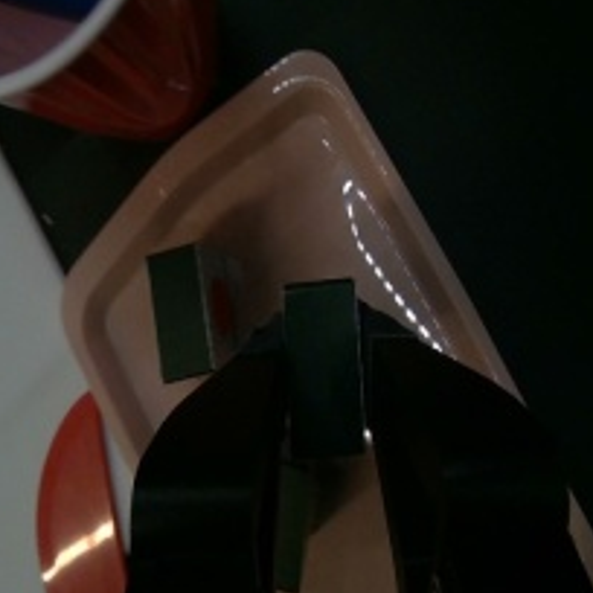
Compare the depth of the pink plate at (245, 184) and the surface at (164, 521). Which is farther? Answer: the pink plate at (245, 184)
Compute the depth of the surface at (109, 475) in camera coordinates. Answer: 7.9 inches
Estimate depth: the surface at (109, 341). Answer: 8.0 inches
What's the depth to the surface at (408, 286)? Answer: 7.6 inches
If you stretched a string from the surface at (411, 126) straight to the pink plate at (245, 184), how long would it be? Answer: 2.9 inches
Estimate the true distance between the surface at (164, 521) and the surface at (408, 286). Answer: 5.6 inches
Kindly provide the distance between the surface at (109, 475) and the surface at (109, 341). Answer: 1.7 inches
What depth does the camera see the surface at (149, 129) at? Answer: 6.9 inches
